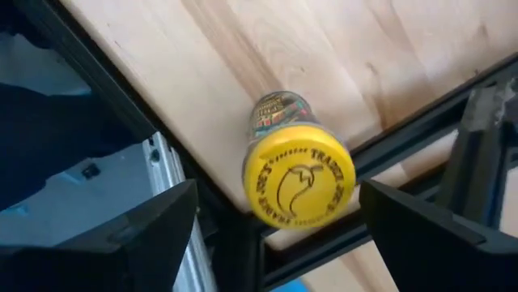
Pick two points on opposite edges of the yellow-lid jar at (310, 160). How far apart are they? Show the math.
True size ≈ 4.6 cm
Endpoints: (244, 160), (351, 160)
Size in pixels = 351 - 244 = 107 px
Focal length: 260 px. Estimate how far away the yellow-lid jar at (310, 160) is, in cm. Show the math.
Distance = focal length * true size / size in pixels = 260 * 4.6 / 107 = 11.2 cm
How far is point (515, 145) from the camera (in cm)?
14.5
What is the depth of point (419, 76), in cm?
19.3
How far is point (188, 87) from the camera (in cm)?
20.8
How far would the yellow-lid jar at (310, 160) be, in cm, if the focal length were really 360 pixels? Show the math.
Distance = focal length * true size / size in pixels = 360 * 4.6 / 107 = 15.5 cm
